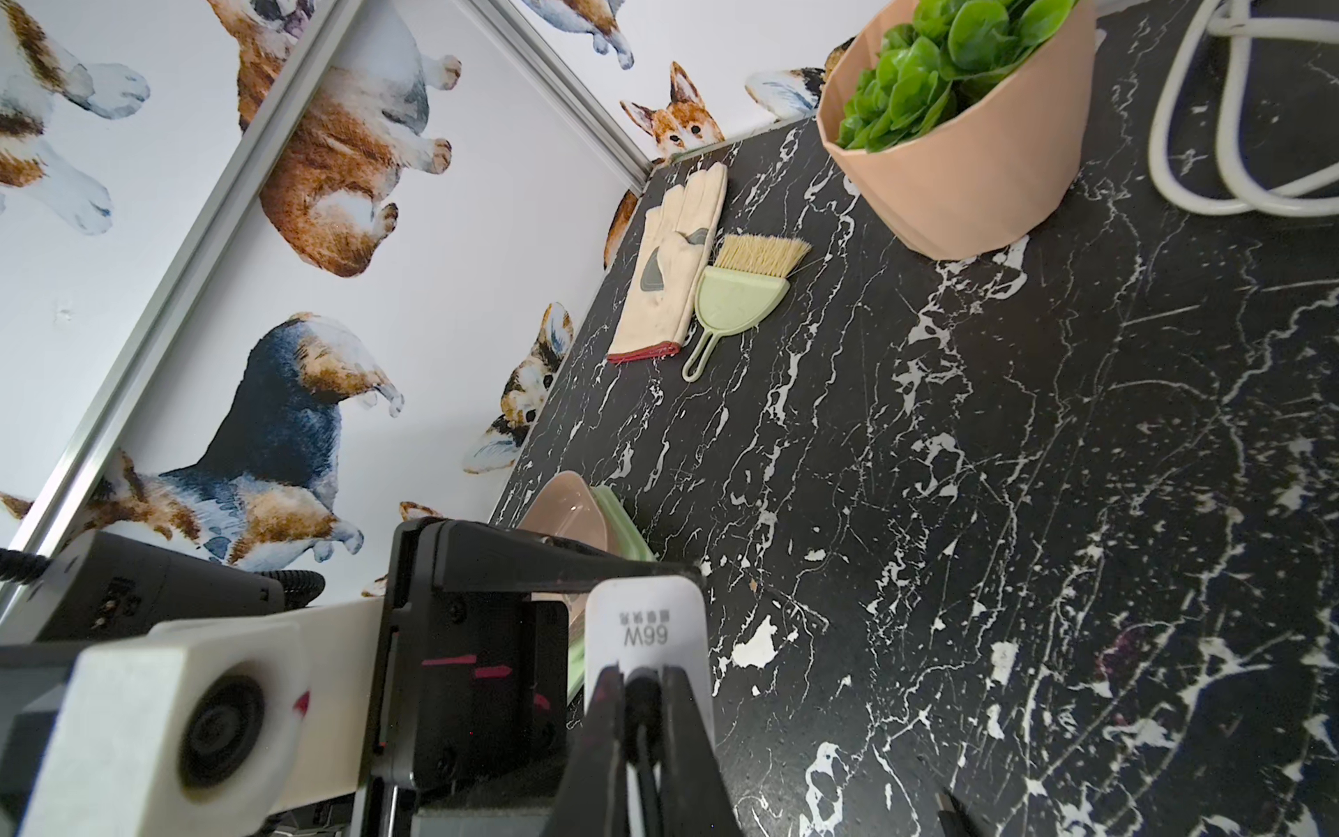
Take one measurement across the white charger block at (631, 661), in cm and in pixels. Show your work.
Actual size ≈ 2.6 cm
Edges: (585, 664), (708, 658)
Size in pixels = √((708 - 585)² + (664 - 658)²) = 123 px
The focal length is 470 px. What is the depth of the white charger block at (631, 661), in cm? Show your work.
Distance from the camera = focal length · actual size / size in pixels = 470 · 2.6 / 123 = 9.9 cm
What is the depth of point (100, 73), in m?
0.453
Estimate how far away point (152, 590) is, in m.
0.143
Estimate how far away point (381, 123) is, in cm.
58.7
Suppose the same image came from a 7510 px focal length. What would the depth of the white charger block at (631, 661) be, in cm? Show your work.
Distance from the camera = focal length · actual size / size in pixels = 7510 · 2.6 / 123 = 158.7 cm
